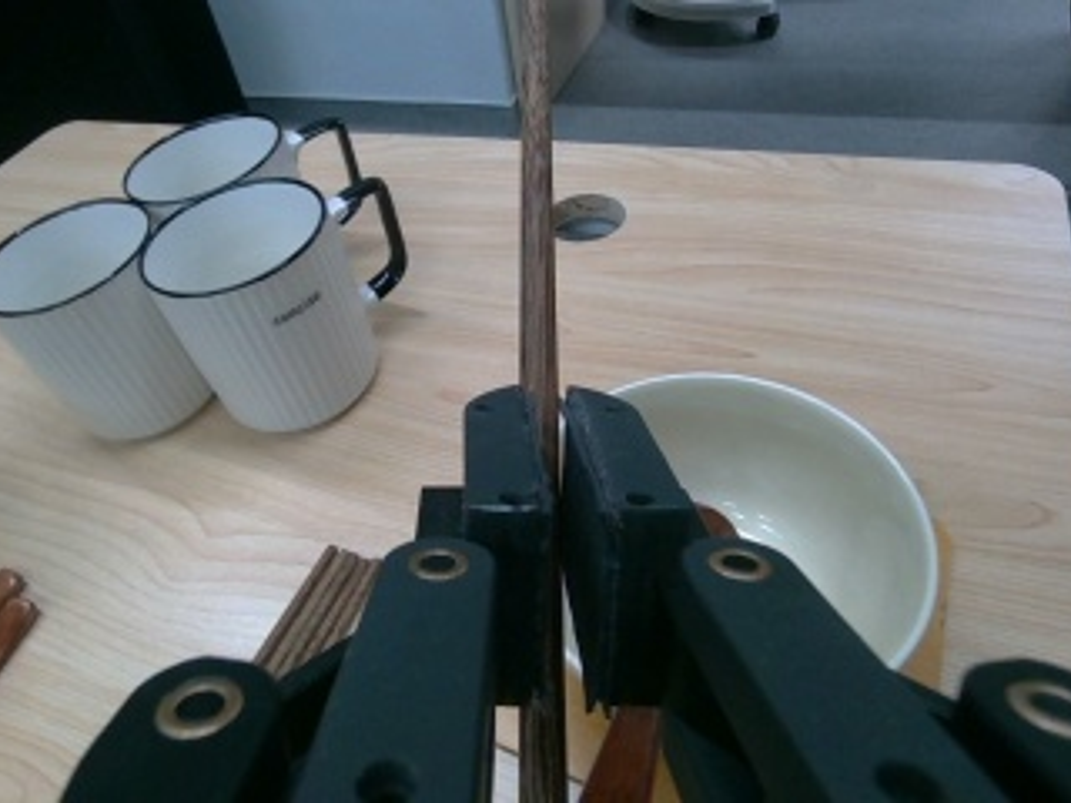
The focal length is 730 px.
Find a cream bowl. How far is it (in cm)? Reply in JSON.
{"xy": [774, 460], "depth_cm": 25.6}
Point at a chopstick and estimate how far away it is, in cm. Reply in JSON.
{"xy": [1, 590], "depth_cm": 32.4}
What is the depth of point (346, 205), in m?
0.348
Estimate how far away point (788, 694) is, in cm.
5.5
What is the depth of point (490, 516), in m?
0.078
